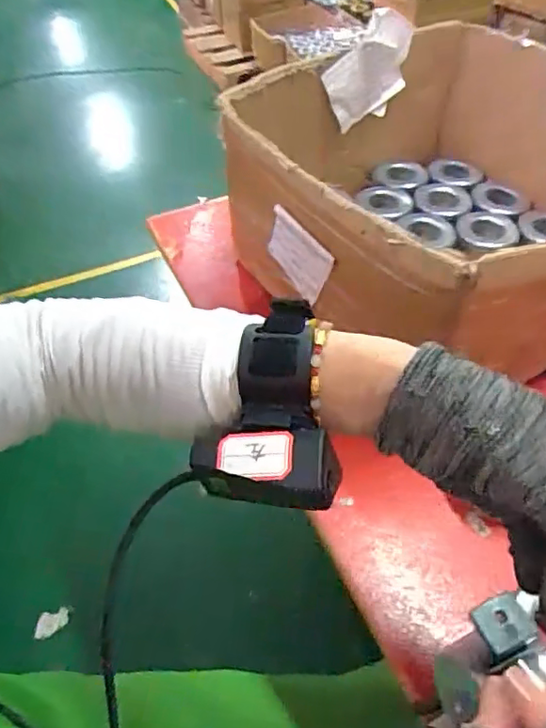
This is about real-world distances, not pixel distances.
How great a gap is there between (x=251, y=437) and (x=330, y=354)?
5.5 cm

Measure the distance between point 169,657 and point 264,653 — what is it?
8.7cm

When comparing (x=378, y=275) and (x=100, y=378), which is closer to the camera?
(x=100, y=378)

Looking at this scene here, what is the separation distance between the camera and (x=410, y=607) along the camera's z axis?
1.306 ft

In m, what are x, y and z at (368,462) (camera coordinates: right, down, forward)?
(0.076, 0.078, 0.461)

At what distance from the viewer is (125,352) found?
310mm

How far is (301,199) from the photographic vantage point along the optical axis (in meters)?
0.439

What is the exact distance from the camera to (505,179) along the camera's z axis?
2.170 feet

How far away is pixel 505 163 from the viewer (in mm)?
651

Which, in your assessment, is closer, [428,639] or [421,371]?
[421,371]

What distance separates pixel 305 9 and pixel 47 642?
271.6 centimetres

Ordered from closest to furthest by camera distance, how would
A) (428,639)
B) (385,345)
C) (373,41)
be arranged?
(385,345), (428,639), (373,41)

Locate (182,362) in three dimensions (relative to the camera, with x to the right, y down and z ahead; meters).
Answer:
(-0.047, -0.001, 0.301)

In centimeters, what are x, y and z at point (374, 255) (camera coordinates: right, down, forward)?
(7.0, -7.5, 40.3)

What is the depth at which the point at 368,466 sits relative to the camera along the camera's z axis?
459 millimetres

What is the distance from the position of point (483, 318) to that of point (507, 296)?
22 mm

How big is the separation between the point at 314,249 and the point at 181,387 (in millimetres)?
200

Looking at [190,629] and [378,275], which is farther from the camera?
[190,629]

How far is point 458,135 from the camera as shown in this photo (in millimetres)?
663

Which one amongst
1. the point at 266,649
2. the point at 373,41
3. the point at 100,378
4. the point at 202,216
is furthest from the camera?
the point at 202,216

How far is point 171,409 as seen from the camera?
310mm

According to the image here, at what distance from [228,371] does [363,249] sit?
6.59 inches

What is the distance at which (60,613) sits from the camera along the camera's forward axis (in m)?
0.527
